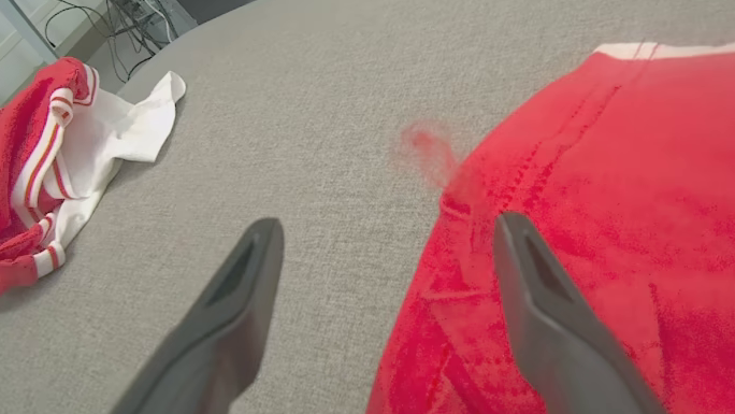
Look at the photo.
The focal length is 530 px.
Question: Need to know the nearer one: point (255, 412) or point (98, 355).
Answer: point (255, 412)

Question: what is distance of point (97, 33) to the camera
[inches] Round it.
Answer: 96 in

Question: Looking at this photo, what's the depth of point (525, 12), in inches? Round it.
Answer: 10 in

